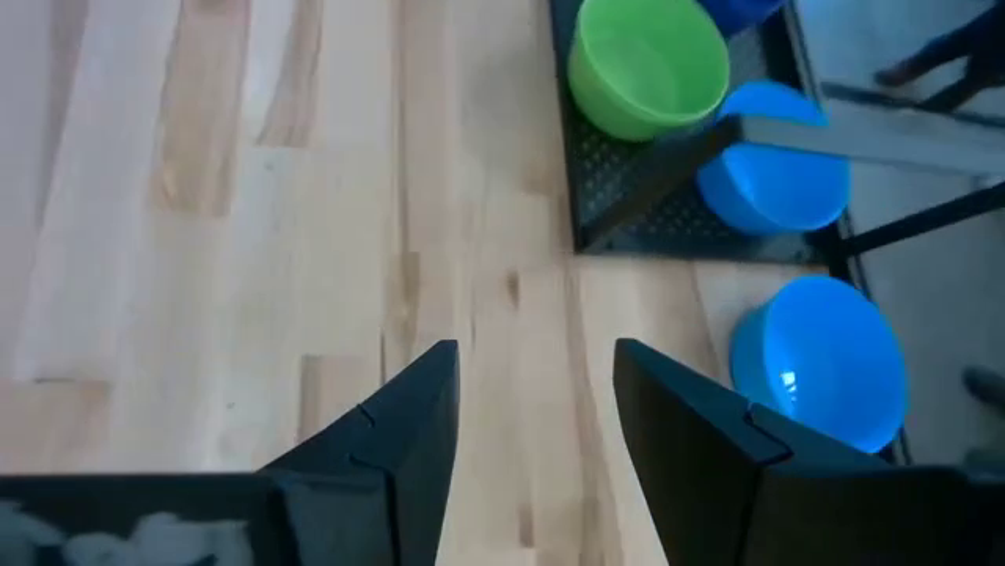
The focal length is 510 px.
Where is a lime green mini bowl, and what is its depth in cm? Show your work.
Location: (650, 55)
Opposite edges: (569, 70), (727, 70)
Size in pixels = 727 − 569 = 158 px
Physical size ≈ 11.7 cm
Distance from the camera = focal length × physical size ÷ size in pixels = 510 × 11.7 ÷ 158 = 37.8 cm
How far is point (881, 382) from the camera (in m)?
0.354
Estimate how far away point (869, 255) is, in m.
0.433
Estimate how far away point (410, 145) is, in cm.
34.1
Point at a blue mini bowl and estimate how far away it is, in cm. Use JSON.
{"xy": [773, 189], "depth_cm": 41.2}
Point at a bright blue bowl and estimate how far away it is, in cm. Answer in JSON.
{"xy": [818, 368], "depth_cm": 38.2}
